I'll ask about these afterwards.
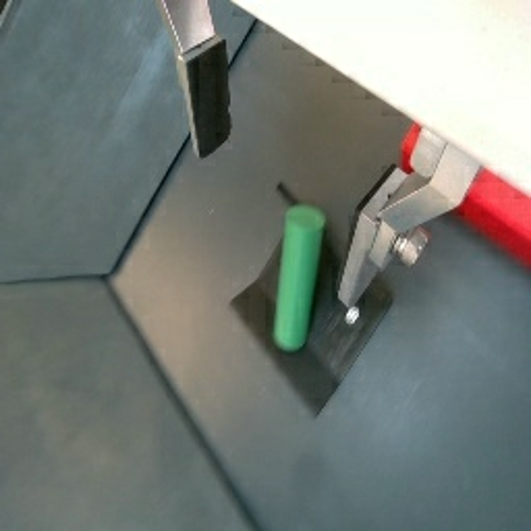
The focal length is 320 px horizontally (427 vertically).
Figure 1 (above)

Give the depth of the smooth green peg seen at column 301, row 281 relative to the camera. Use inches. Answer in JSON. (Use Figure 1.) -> {"estimate_in": 11.0}
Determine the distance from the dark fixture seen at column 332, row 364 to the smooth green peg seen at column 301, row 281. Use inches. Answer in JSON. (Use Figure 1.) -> {"estimate_in": 3.3}
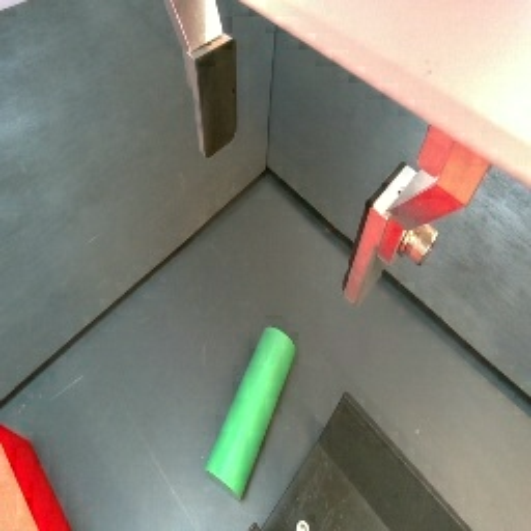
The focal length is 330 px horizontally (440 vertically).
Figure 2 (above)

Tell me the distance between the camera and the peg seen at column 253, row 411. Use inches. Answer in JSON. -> {"estimate_in": 9.8}
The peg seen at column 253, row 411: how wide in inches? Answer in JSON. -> {"estimate_in": 1.3}
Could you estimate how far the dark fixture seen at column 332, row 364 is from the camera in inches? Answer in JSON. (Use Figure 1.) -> {"estimate_in": 12.6}
